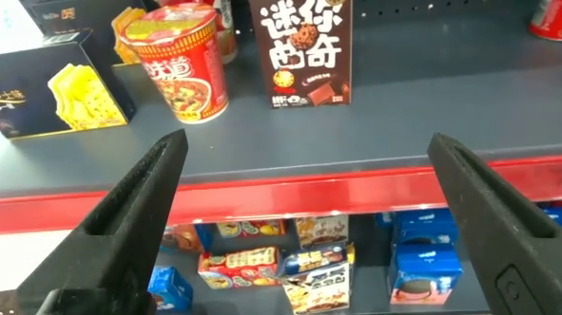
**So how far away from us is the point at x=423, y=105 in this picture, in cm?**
31.4 centimeters.

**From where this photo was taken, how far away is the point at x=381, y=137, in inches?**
11.3 inches.

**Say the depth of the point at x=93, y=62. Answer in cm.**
29.3 centimeters.

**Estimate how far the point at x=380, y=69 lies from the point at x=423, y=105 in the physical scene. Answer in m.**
0.079 meters.

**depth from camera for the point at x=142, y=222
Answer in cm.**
8.4 centimeters.

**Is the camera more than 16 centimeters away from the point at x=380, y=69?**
Yep.

